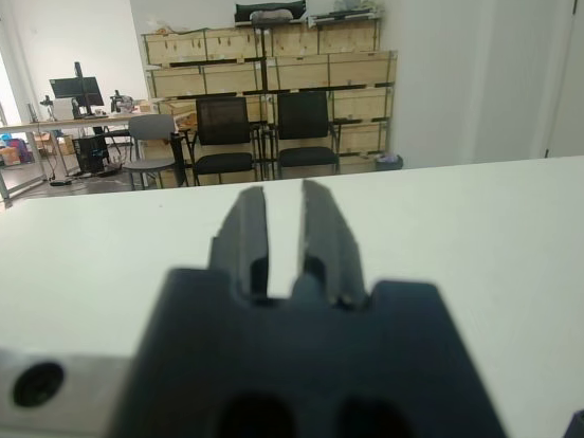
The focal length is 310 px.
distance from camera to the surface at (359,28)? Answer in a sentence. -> In camera coordinates, the surface at (359,28) has a depth of 2.65 m.
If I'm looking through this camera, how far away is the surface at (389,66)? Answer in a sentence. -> Seen from the camera, the surface at (389,66) lies at a depth of 2.64 m.
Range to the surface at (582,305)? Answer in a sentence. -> Relative to the camera, the surface at (582,305) sits at a depth of 0.27 m.
